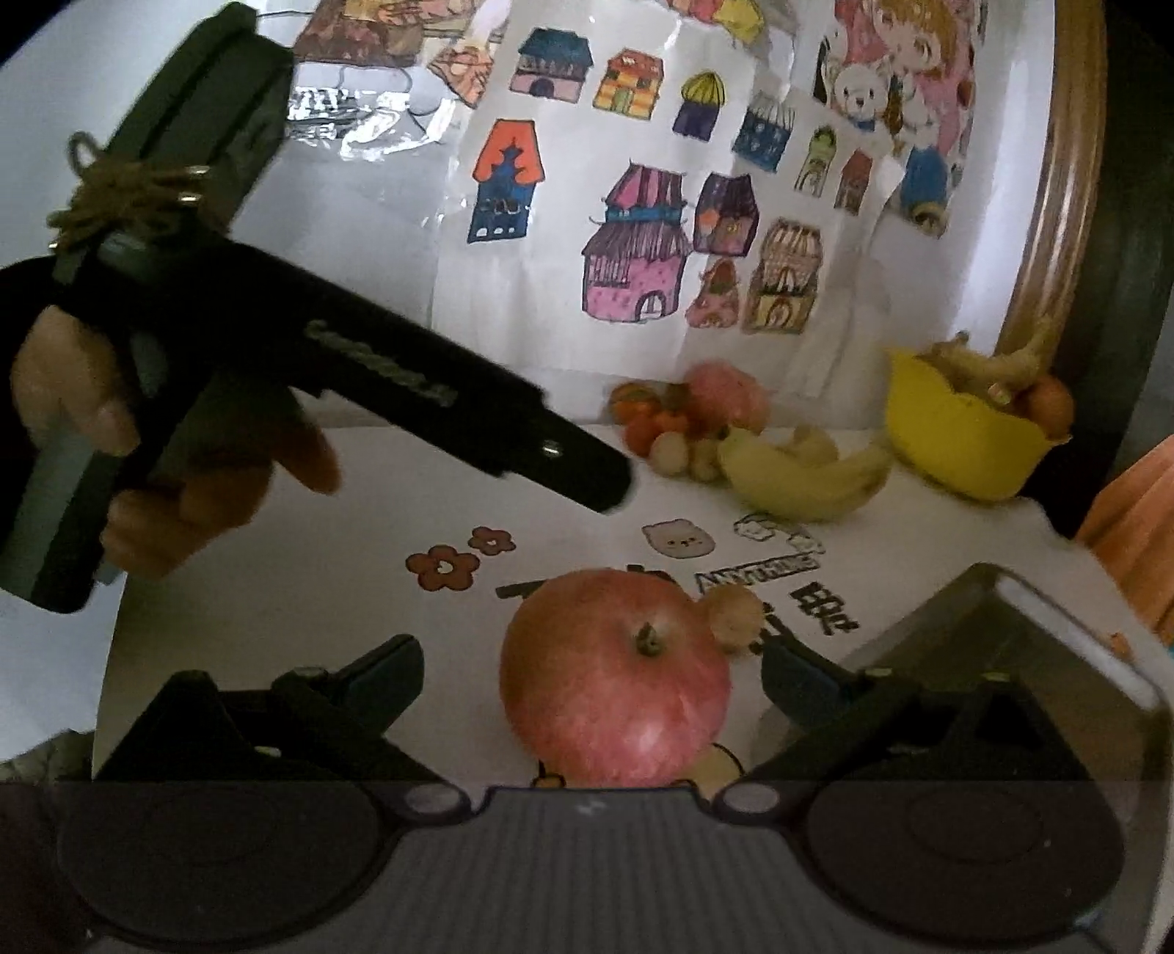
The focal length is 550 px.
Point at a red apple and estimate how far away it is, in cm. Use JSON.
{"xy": [615, 679], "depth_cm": 13.5}
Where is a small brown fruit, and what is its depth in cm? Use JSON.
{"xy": [733, 613], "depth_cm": 21.5}
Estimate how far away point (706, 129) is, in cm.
29.8
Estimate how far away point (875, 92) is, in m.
0.325
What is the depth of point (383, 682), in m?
0.102
